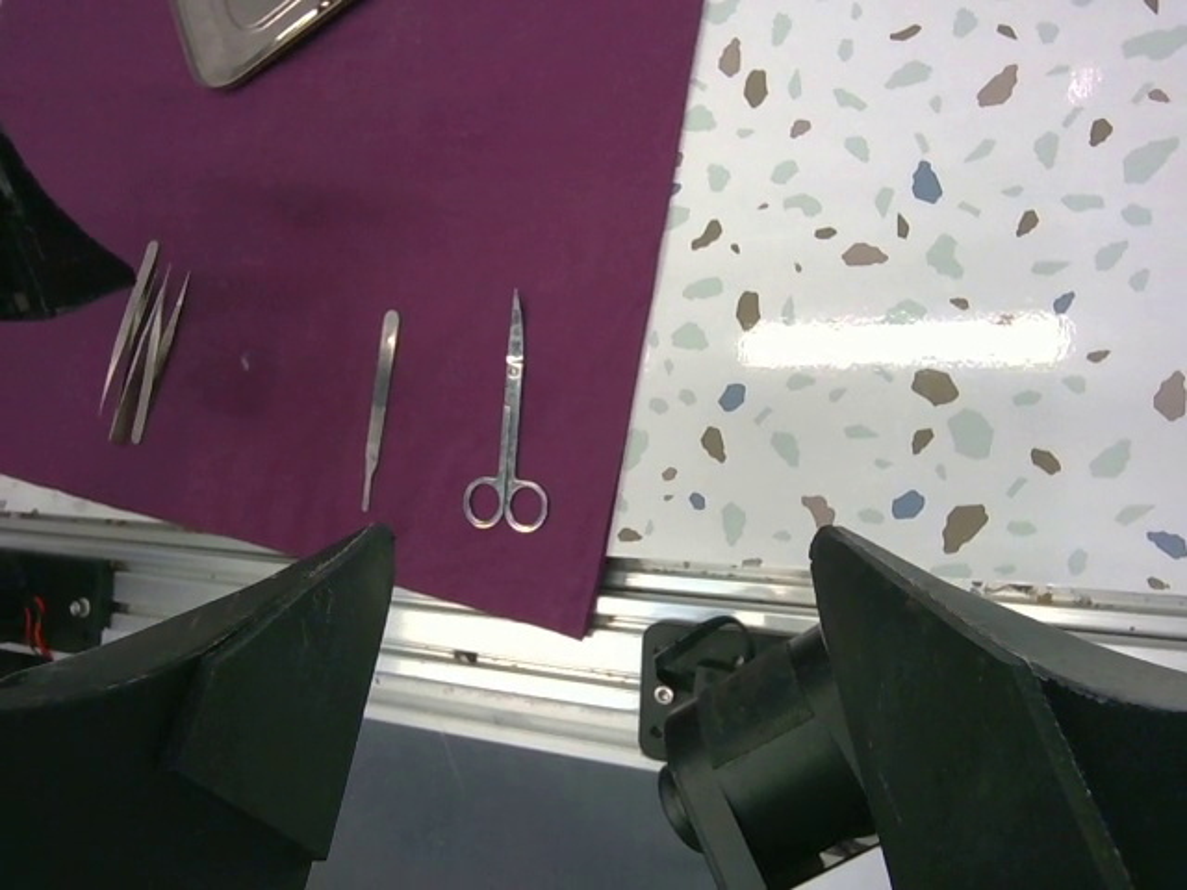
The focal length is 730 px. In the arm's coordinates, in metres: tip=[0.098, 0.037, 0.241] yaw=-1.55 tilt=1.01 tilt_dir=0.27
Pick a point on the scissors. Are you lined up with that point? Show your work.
Scissors: pixel (505, 483)
Where the gripper would land if it went straight down: (774, 529)
Gap right in the image ≈ -0.151 m
Gap up in the image ≈ 0.025 m
Image right, in the arm's axes = (cos(yaw), sin(yaw)) = (cos(-1.55), sin(-1.55)) = (0.021, -1.000)
Image up, in the arm's axes = (-sin(yaw), cos(yaw)) = (1.000, 0.021)
Move = gap right * image right + gap up * image up = -0.151 * (0.021, -1.000) + 0.025 * (1.000, 0.021) = (0.022, 0.152) m
Goal = tip + move = (0.098, 0.037) + (0.022, 0.152) = (0.120, 0.189) m
Length of the move = sqrt(0.022^2 + 0.152^2) = 0.154 m
Lined up (within 0.02 m)? 0.154 >= 0.02, so no
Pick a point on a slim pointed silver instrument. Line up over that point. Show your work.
Slim pointed silver instrument: pixel (390, 334)
Where the gripper would land if it went straight down: (774, 529)
Gap right in the image ≈ -0.232 m
Gap up in the image ≈ 0.118 m
Image right, in the arm's axes = (cos(yaw), sin(yaw)) = (cos(-1.55), sin(-1.55)) = (0.021, -1.000)
Image up, in the arm's axes = (-sin(yaw), cos(yaw)) = (1.000, 0.021)
Move = gap right * image right + gap up * image up = -0.232 * (0.021, -1.000) + 0.118 * (1.000, 0.021) = (0.113, 0.234) m
Goal = tip + move = (0.098, 0.037) + (0.113, 0.234) = (0.211, 0.271) m
Length of the move = sqrt(0.113^2 + 0.234^2) = 0.260 m
Already lined up (within 0.02 m)? 0.260 >= 0.02, so no
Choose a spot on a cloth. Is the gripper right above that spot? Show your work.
Cloth: pixel (442, 156)
Where the gripper would land if it went straight down: (774, 529)
Gap right in the image ≈ -0.195 m
Gap up in the image ≈ 0.226 m
Image right, in the arm's axes = (cos(yaw), sin(yaw)) = (cos(-1.55), sin(-1.55)) = (0.021, -1.000)
Image up, in the arm's axes = (-sin(yaw), cos(yaw)) = (1.000, 0.021)
Move = gap right * image right + gap up * image up = -0.195 * (0.021, -1.000) + 0.226 * (1.000, 0.021) = (0.222, 0.200) m
Goal = tip + move = (0.098, 0.037) + (0.222, 0.200) = (0.320, 0.237) m
Length of the move = sqrt(0.222^2 + 0.200^2) = 0.299 m
Lined up (within 0.02 m)? 0.299 >= 0.02, so no
